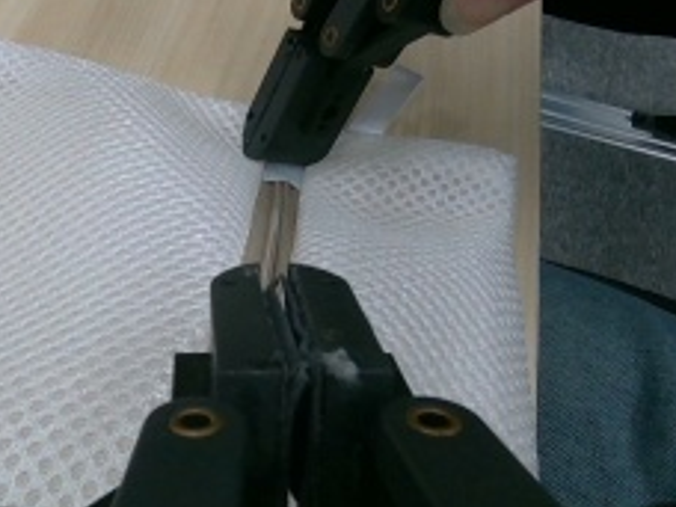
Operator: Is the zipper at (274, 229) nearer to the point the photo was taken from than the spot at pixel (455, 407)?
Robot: No.
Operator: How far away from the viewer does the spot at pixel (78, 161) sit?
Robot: 186 millimetres.
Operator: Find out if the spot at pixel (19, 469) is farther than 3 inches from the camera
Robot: Yes.
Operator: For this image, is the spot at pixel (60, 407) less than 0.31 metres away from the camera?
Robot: Yes.
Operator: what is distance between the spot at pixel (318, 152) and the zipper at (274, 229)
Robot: 28 millimetres.
